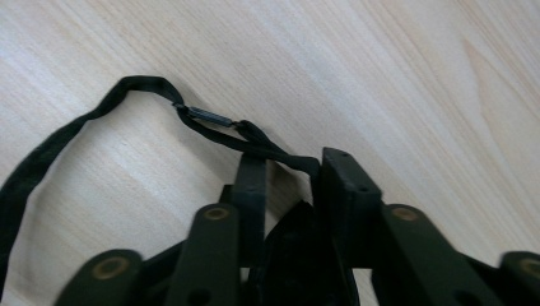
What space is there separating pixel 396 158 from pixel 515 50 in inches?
3.22

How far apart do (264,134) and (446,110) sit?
0.09 meters

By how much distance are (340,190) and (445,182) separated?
86mm

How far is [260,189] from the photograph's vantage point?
7.6 centimetres

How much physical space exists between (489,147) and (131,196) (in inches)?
6.66

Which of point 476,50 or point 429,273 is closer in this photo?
point 429,273

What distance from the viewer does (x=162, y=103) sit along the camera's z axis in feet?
0.37

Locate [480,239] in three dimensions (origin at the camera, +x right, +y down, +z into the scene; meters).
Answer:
(0.108, 0.043, 0.139)

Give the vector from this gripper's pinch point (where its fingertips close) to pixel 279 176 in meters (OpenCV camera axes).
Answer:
(-0.004, 0.001, 0.005)

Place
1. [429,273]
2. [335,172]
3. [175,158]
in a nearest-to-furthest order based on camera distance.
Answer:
[429,273] < [335,172] < [175,158]

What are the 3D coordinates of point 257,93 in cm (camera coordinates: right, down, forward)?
(-0.5, -2.5, 11.7)

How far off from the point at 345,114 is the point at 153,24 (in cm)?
8.8

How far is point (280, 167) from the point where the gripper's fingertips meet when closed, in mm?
9

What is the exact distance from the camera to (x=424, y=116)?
0.13 metres

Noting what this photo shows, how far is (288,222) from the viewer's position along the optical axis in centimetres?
9.7

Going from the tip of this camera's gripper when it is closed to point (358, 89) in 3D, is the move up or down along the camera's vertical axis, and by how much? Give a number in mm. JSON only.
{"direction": "up", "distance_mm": 37}

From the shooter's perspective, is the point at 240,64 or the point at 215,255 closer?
the point at 215,255

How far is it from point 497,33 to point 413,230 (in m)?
0.13

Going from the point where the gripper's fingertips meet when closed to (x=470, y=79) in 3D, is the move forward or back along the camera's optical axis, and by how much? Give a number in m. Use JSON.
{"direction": "forward", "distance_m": 0.021}

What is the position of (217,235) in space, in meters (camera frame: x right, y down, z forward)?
(-0.012, 0.019, 0.064)

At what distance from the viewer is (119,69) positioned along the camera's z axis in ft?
0.35

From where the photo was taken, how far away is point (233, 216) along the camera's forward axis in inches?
2.77

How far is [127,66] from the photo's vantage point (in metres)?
0.11

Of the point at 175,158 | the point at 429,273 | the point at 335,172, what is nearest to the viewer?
the point at 429,273

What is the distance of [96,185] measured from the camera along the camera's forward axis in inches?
4.30

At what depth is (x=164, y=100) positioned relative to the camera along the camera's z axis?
0.11 meters

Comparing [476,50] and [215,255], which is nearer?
[215,255]
